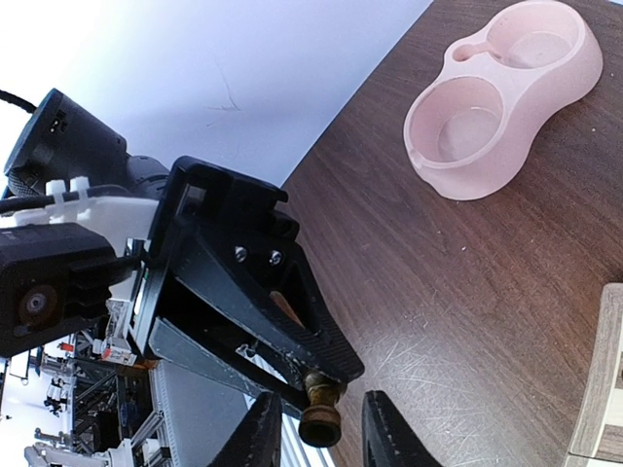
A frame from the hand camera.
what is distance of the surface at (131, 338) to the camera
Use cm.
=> about 13.7 centimetres
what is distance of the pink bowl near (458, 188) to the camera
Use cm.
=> about 34.0 centimetres
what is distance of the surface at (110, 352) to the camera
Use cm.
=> about 72.7 centimetres
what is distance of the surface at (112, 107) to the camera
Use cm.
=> about 48.6 centimetres
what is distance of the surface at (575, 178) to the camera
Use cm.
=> about 26.0 centimetres
